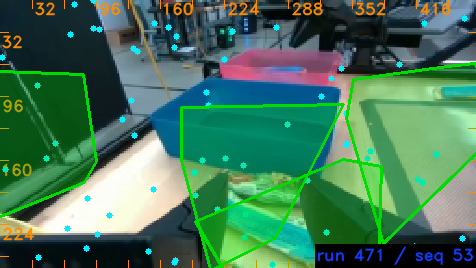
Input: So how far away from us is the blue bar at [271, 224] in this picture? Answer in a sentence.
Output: The distance from the camera to the blue bar at [271, 224] is 23.0 cm.
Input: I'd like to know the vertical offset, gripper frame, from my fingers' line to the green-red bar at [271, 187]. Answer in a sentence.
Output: To line the gripper up with the green-red bar at [271, 187] in its own frame, it must move 9.4 cm down.
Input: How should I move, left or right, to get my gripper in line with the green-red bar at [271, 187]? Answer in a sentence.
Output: With the gripper as reference, the green-red bar at [271, 187] sits to the right.
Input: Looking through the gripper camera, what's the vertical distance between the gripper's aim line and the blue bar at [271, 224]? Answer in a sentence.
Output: To bring the jaws onto the blue bar at [271, 224] vertically in the wrist view, the gripper should travel 10.2 cm down.
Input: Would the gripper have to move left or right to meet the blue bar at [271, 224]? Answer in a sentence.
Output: Compared with the jaws, the blue bar at [271, 224] is off to the right.
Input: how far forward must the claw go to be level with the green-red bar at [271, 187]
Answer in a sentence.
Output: The green-red bar at [271, 187] lies ahead of the gripper tips, along the gripper axis, by 14.5 cm.
